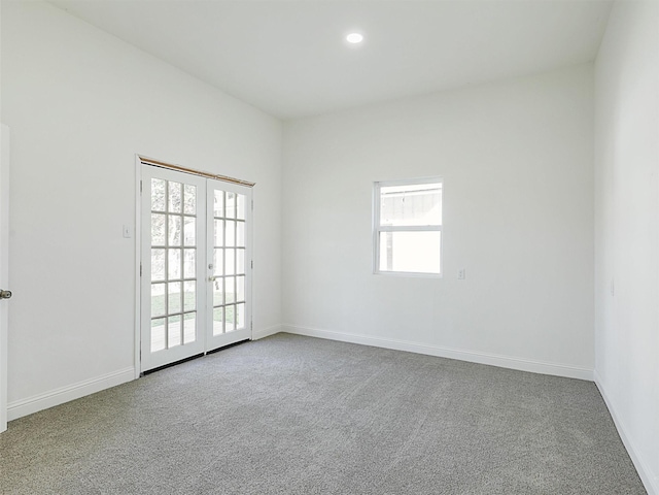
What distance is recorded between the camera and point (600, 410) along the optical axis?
3029mm

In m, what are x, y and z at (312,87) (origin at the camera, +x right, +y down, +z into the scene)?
(-0.19, -1.84, 4.46)

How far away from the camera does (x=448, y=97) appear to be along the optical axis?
14.8 feet

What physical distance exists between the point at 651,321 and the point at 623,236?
820 millimetres

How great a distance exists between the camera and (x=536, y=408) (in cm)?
307

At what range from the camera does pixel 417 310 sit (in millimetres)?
4688

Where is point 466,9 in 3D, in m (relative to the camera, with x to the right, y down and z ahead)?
(1.05, -1.82, 2.97)

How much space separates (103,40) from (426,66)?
300 centimetres

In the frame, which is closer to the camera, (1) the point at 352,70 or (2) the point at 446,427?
(2) the point at 446,427

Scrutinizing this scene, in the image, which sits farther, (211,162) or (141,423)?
(211,162)

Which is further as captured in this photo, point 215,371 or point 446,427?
point 215,371

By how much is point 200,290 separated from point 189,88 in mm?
2214

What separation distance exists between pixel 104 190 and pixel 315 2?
2347 mm

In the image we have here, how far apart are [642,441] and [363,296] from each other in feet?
10.5

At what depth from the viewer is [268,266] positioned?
17.9 feet

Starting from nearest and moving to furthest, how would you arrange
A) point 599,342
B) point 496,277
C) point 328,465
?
1. point 328,465
2. point 599,342
3. point 496,277

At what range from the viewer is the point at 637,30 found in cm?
230

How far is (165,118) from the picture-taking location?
3.96 m

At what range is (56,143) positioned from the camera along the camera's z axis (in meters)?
3.06

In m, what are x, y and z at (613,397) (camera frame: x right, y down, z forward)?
(2.15, 1.13, 2.94)

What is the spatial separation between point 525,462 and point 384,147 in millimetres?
3647

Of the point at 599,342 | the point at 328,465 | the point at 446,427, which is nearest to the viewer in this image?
the point at 328,465

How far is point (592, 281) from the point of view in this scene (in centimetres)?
377
